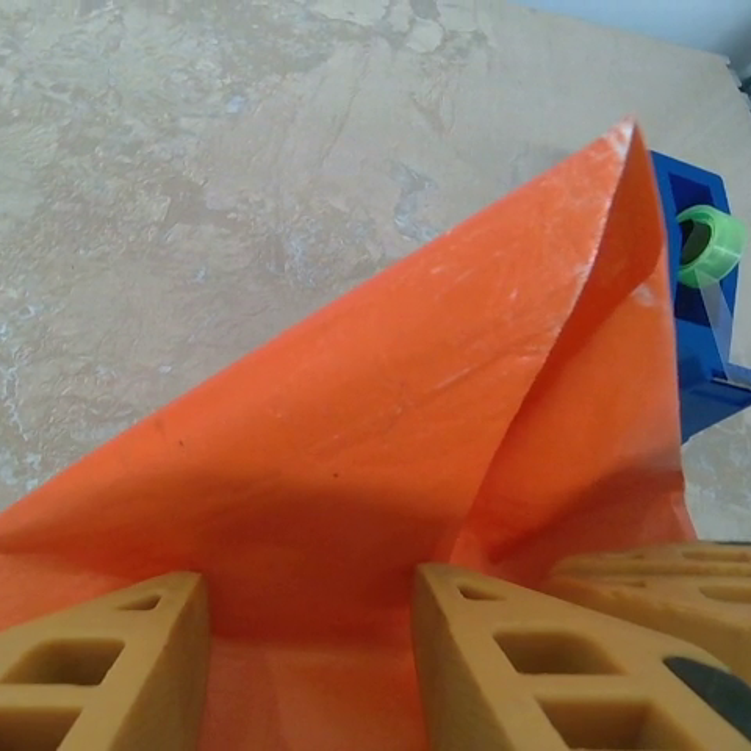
1. Do you need to move left to be aligned with the green roll @ <706, 243>? Yes or no?
No
2. How much more must the gripper move forward for its fingers to be level with the green roll @ <706, 243>?
24.6 cm
